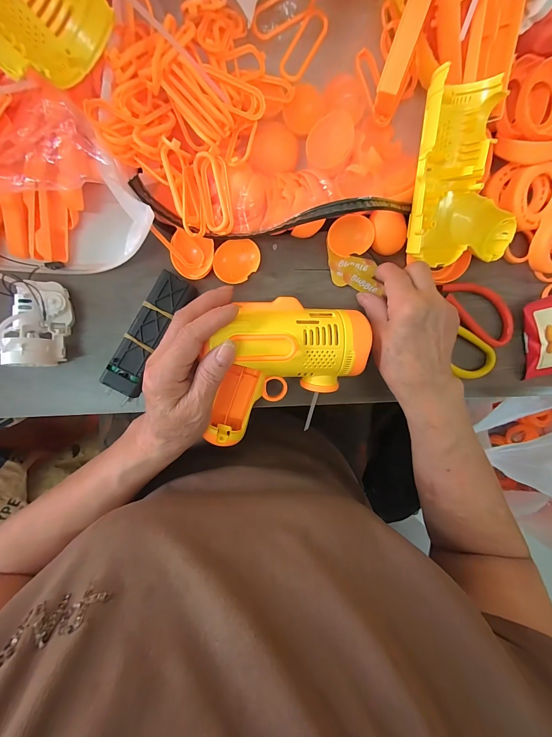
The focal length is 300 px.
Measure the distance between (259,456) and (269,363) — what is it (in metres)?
0.116

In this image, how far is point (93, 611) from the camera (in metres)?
0.150

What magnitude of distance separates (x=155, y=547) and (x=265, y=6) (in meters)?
0.405

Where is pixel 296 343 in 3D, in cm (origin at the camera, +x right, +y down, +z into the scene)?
(1.6, -1.9, 22.7)

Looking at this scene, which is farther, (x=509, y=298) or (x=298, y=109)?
(x=509, y=298)

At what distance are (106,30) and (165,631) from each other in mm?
348

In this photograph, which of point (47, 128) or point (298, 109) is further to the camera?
point (298, 109)

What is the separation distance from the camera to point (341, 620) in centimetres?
15.4

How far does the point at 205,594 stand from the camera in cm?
16.0

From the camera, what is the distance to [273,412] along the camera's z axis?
0.364m

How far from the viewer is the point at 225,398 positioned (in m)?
0.273

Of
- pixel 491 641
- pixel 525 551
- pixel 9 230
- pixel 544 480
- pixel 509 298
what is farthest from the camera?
pixel 544 480

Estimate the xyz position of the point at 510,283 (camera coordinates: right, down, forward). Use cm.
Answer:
(25.1, -9.1, 31.6)

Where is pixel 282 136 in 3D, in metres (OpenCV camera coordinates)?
(0.005, -0.195, 0.248)

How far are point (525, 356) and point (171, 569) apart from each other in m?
0.383

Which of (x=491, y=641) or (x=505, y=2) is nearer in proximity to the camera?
(x=491, y=641)

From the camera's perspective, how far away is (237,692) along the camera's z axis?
5.18 inches

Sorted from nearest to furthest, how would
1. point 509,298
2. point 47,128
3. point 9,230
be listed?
point 47,128 < point 9,230 < point 509,298

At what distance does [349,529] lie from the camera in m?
0.200

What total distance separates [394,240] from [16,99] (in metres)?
0.306

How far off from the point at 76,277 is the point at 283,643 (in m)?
0.298

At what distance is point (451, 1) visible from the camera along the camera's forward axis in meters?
0.207

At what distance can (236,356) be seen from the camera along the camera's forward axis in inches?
8.93
